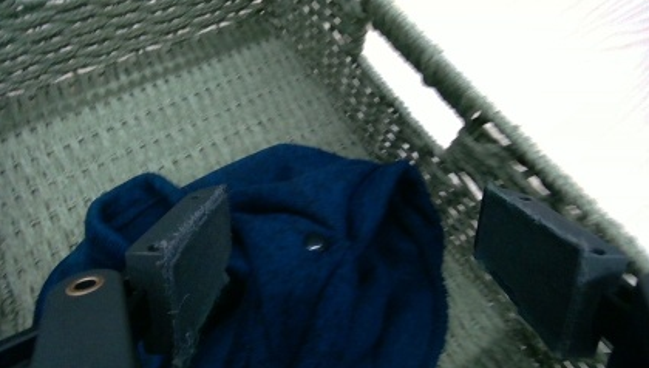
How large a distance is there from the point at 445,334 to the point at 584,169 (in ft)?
0.620

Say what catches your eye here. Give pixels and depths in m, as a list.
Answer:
- small snap button (316,243): 0.166 m

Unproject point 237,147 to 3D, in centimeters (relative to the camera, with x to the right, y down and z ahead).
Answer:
(-6.6, -2.7, 25.4)

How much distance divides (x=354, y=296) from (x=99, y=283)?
11.9 centimetres

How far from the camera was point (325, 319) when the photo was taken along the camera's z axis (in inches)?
5.78

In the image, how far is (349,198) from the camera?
186 mm

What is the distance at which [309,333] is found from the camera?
0.474 feet

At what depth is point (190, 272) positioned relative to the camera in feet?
0.239

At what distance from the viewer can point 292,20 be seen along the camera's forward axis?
0.922 ft

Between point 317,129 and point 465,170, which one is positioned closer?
point 465,170

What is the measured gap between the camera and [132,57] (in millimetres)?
273

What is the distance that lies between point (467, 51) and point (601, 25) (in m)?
0.161

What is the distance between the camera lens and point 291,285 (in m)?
0.149

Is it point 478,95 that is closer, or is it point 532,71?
point 478,95

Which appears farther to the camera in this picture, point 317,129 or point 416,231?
point 317,129

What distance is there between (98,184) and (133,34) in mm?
122

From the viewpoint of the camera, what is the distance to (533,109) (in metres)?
0.294

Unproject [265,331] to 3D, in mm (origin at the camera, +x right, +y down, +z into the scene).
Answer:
(-25, 63, 143)
